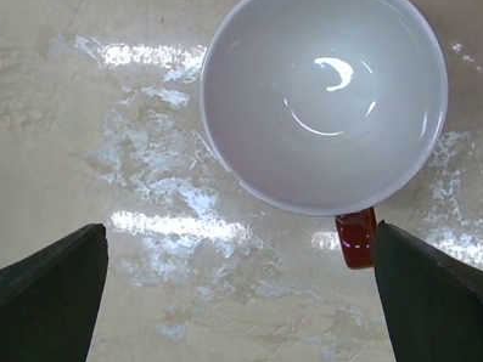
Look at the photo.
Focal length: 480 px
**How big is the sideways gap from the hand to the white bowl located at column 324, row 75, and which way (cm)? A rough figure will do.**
5 cm to the right

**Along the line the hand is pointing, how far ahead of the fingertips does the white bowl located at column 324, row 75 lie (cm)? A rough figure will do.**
approximately 15 cm

